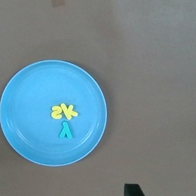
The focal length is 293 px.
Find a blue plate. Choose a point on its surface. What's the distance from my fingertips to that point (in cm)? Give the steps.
Where the fingertips would meet: pixel (39, 190), depth ~ 16.4 cm
Blue plate: pixel (28, 140), depth ~ 56.1 cm
Ahead = object depth - fingertip depth = 56.1 - 16.4 = 39.7 cm
Right of the fingertips ~ -4.4 cm
Down from the fingertips ~ 5.4 cm
Straight-line distance = sqrt(ahead**2 + right**2 + down**2) = sqrt(39.7**2 + (-4.4)**2 + 5.4**2) = 40.3 cm
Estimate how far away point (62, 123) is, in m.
0.549
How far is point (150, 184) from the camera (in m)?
0.559
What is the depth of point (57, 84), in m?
0.547
